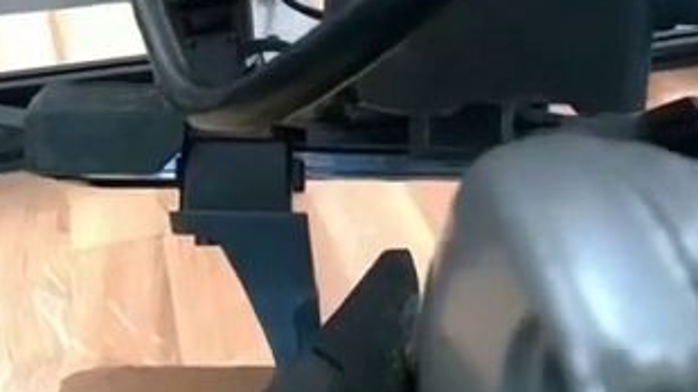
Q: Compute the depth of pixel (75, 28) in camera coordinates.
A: ~21 in
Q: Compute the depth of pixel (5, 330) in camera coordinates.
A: ~13 in
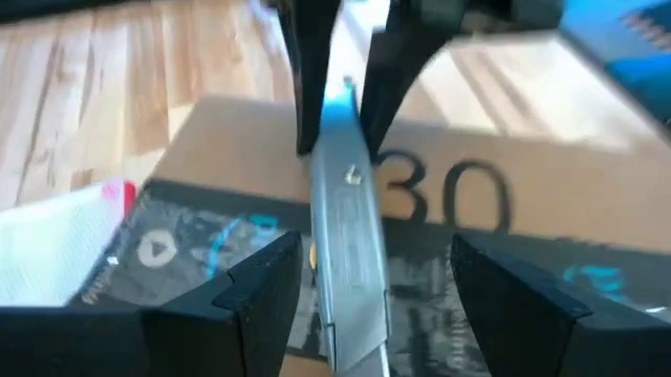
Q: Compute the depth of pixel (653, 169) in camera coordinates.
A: ~7 in
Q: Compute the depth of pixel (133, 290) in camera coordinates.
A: ~6 in
